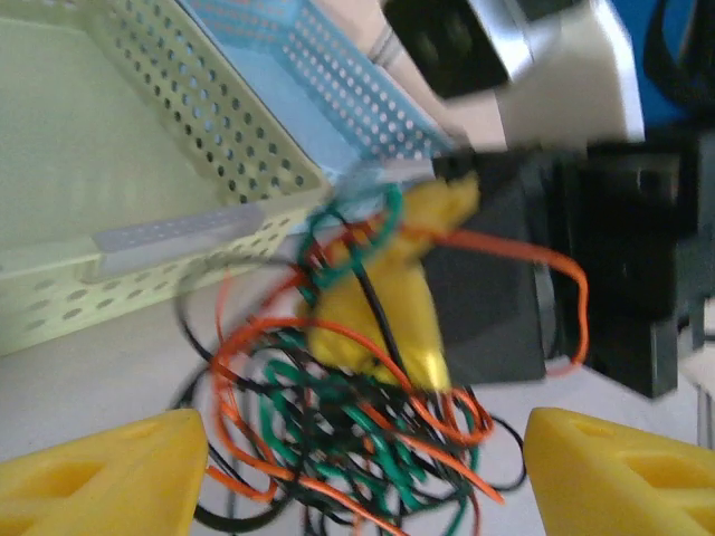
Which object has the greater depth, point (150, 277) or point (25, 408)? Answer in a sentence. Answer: Point (150, 277) sits farther back.
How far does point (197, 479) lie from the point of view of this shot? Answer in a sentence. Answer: That's 9.2 centimeters.
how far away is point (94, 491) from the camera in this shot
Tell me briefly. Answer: Somewhere near 6.1 centimeters.
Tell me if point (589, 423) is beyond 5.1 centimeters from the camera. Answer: Yes.
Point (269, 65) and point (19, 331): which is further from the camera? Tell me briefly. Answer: Probably point (269, 65).
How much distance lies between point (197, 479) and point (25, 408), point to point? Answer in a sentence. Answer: I get 14.3 centimeters.
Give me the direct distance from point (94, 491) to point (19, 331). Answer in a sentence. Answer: It comes to 16.3 centimeters.
